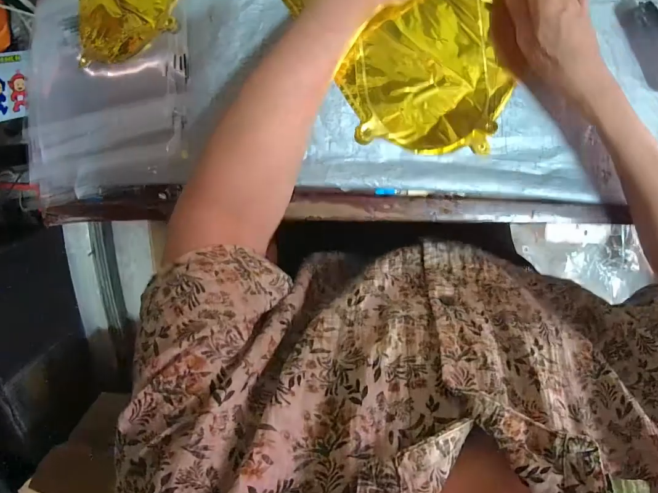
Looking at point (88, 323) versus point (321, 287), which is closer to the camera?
point (321, 287)

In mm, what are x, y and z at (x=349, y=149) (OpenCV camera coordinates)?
(17, -86, 332)

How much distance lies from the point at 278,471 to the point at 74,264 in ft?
3.685

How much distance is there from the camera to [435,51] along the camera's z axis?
30.3 cm

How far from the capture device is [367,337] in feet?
0.801

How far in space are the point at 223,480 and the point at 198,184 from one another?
194 millimetres

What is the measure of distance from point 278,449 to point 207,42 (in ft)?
1.108

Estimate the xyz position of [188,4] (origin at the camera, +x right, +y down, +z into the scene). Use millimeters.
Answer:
(-147, -235, 302)

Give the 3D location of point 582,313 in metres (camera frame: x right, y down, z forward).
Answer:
(0.230, 0.064, 0.289)

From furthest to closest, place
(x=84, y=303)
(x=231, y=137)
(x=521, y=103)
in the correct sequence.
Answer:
(x=84, y=303), (x=521, y=103), (x=231, y=137)

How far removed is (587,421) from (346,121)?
0.999ft

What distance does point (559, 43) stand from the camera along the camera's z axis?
233 mm

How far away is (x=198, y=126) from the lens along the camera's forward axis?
33.2cm

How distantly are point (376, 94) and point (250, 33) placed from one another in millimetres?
133

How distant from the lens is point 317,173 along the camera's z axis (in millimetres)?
336

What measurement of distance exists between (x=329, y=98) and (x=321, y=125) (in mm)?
25

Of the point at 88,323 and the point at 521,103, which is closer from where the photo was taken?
the point at 521,103

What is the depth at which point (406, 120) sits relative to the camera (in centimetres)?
32.1

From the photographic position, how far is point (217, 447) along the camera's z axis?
169 mm

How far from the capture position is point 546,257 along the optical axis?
97.8 centimetres

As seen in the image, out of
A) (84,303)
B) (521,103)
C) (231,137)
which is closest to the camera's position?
(231,137)

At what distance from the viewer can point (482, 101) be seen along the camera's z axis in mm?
312
